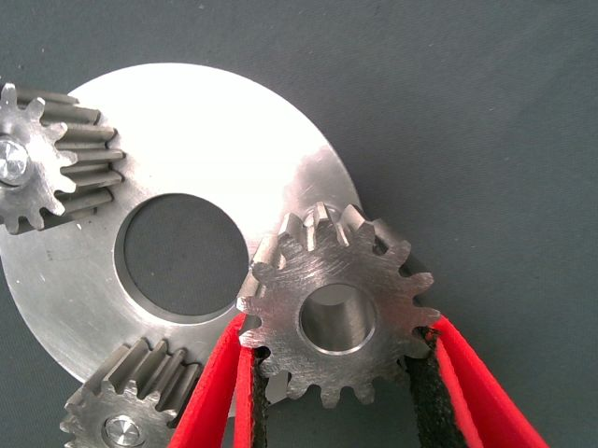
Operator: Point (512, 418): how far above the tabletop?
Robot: about 78 millimetres
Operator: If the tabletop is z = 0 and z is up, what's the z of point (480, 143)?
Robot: about 0 millimetres
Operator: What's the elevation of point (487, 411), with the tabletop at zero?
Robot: about 73 millimetres
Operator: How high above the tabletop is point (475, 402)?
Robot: about 71 millimetres
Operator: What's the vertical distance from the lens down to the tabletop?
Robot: about 130 millimetres
